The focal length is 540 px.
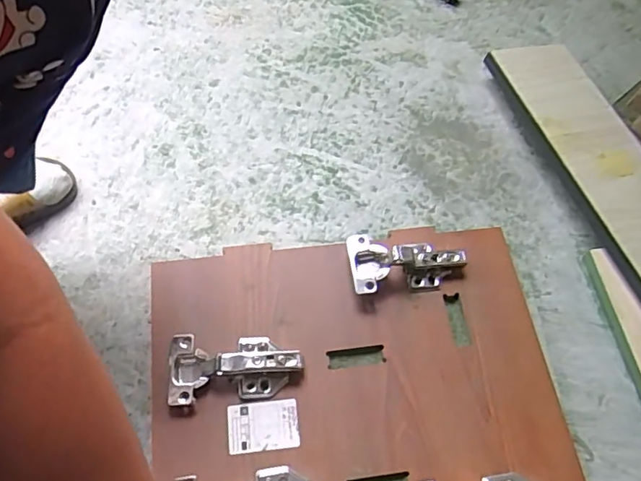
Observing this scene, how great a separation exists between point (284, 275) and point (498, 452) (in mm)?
247

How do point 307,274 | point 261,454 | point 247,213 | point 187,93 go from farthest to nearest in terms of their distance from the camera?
point 187,93 > point 247,213 > point 307,274 > point 261,454

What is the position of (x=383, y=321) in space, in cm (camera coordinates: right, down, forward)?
(5.9, 7.6, 50.8)

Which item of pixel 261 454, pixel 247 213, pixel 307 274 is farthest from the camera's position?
pixel 247 213

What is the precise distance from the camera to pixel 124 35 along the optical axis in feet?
2.240

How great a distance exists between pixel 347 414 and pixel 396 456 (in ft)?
0.173

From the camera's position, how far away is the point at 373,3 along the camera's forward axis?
2.306 ft

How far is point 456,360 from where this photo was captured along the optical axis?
50.4 centimetres

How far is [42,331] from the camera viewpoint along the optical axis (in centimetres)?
19.1

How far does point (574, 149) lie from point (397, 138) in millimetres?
188

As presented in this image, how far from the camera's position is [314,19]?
27.35 inches

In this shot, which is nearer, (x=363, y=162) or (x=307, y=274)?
(x=307, y=274)

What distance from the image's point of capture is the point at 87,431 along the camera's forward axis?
0.206m

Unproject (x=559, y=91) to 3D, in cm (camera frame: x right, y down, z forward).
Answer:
(26.8, -16.8, 61.1)

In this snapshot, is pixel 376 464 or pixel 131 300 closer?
pixel 376 464

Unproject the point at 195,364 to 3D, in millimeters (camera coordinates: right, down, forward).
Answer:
(-111, 110, 481)

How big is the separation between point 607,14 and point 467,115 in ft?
0.820

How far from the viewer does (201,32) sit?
69.3 cm

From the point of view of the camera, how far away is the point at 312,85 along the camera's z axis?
653 mm

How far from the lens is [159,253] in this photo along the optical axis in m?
0.556

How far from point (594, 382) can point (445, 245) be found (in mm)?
184

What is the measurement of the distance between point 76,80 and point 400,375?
502 mm
